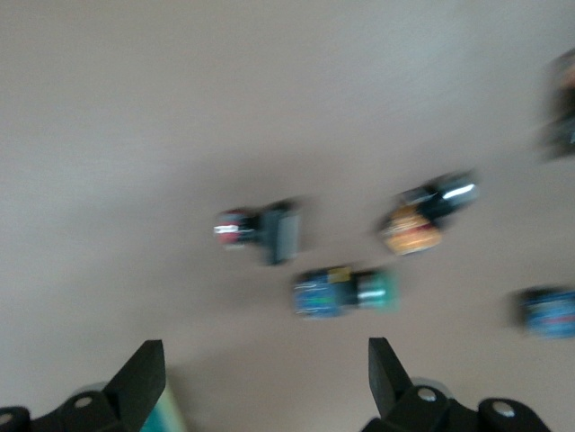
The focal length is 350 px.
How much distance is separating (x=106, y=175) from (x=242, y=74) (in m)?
0.152

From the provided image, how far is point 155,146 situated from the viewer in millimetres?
302

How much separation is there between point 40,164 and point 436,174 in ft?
1.150

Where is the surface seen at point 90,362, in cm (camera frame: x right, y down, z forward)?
(-21.4, 15.5, 37.0)

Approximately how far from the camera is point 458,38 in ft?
0.853

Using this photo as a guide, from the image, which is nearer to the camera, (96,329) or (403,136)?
(403,136)

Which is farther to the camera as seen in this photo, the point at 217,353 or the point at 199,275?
the point at 217,353

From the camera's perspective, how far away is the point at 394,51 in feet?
0.874

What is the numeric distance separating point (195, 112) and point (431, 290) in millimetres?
261

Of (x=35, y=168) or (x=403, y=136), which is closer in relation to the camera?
(x=403, y=136)

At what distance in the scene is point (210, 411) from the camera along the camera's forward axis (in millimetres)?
376

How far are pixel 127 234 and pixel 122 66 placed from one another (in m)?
0.148

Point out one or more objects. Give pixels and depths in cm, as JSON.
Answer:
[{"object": "black red-capped button", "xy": [260, 232], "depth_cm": 29.3}]

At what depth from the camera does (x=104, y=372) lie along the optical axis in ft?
1.220

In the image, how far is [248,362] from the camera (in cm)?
35.5

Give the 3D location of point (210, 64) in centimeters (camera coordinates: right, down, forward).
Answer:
(-6.4, -12.4, 28.0)

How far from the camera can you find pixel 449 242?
0.994ft

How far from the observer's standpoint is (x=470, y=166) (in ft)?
0.934
